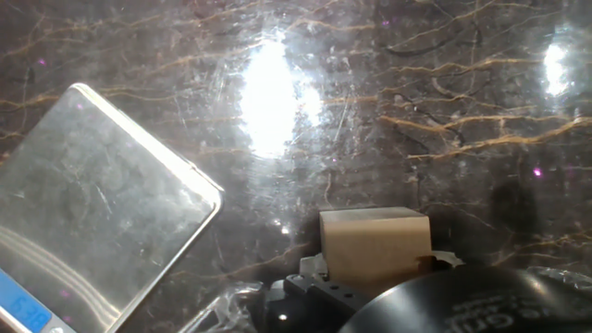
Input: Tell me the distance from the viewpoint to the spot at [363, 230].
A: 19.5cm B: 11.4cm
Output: A
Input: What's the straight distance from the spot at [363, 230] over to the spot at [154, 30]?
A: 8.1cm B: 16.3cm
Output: B
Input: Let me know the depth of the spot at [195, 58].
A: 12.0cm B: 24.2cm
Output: B
